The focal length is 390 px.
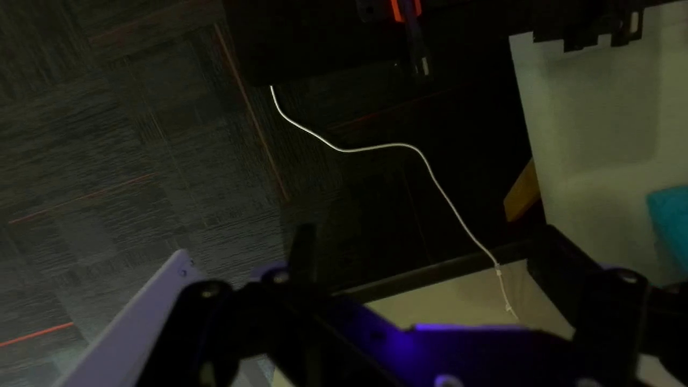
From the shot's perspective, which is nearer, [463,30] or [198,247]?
[463,30]

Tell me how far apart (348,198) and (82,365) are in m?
1.201

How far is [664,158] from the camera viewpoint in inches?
35.28

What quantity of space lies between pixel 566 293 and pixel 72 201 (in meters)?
1.783

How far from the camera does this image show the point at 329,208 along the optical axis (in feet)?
4.856

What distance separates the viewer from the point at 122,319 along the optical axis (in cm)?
32.8

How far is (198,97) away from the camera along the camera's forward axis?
4.477 ft

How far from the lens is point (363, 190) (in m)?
1.452

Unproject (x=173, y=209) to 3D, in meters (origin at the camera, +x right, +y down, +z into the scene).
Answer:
(-0.658, 0.056, 1.503)

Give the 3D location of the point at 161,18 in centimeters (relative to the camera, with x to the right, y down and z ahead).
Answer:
(-60.5, -57.9, 128.9)

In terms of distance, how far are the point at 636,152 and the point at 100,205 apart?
5.649 feet

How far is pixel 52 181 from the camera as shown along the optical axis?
1492mm

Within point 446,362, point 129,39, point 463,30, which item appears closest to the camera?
point 446,362

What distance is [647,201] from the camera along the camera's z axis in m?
0.934

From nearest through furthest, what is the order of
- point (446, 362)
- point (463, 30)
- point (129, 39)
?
point (446, 362), point (463, 30), point (129, 39)

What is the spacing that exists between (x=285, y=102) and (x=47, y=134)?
88.4 centimetres

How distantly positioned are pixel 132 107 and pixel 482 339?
1552mm

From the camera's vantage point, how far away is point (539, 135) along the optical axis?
95.9 centimetres

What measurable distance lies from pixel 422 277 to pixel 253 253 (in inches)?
26.30

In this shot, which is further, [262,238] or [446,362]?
[262,238]

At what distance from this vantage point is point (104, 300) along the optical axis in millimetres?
1659

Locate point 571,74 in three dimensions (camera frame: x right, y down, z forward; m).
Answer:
(0.480, -0.259, 0.845)

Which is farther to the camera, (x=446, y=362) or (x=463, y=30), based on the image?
(x=463, y=30)
